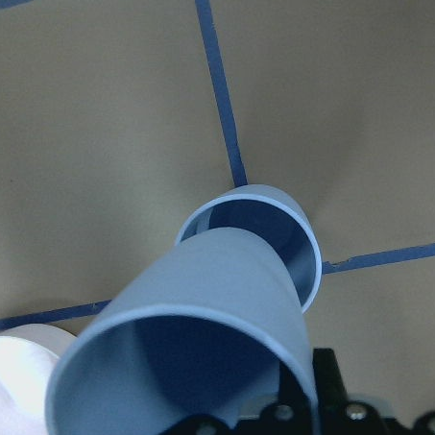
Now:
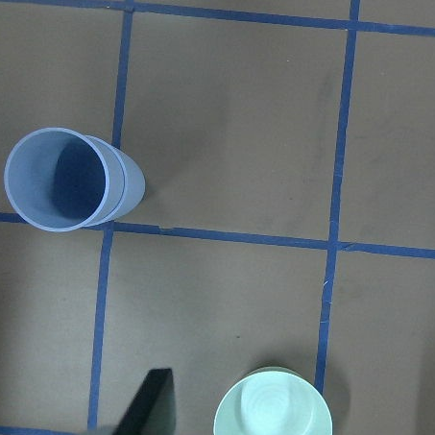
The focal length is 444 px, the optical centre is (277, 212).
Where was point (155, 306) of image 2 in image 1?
[353, 365]
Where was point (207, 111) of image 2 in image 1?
[357, 77]
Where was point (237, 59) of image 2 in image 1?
out of view
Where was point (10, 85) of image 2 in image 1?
[63, 128]
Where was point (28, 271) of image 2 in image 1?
hidden
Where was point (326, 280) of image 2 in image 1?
out of view
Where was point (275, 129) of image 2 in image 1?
out of view
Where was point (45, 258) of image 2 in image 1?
hidden
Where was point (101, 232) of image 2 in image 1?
hidden
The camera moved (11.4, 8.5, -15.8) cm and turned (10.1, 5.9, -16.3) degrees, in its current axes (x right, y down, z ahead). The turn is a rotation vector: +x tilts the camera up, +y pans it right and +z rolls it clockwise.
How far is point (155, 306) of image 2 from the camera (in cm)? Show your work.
Match in image 1: (353, 365)
Lens distortion: small
Corrected for the turn = (353, 365) rotated by (-10.1, -5.9, 16.3) degrees = (251, 467)
Parallax in y = 467 - 306 = 161 px
Pixels from centre = 467 - 212 = 255 px
Depth = (focal length * move down - pixels from centre * move ahead) / parallax = (444 * 8.5 - 255 * (-15.8)) / 161 = (3774 - (-4029)) / 161 = 7803 / 161 = 48.5 cm
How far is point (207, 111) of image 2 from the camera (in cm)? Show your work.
Match in image 1: (357, 77)
Lens distortion: small
Corrected for the turn = (357, 77) rotated by (-10.1, -5.9, 16.3) degrees = (331, 179)
Parallax in x = 331 - 207 = 124 px
Pixels from centre = 331 - 277 = 54 px
Depth = (focal length * move right - pixels from centre * move ahead) / parallax = (444 * 11.4 - 54 * (-15.8)) / 124 = (5061.6 - (-853.2)) / 124 = 5914.8 / 124 = 47.7 cm
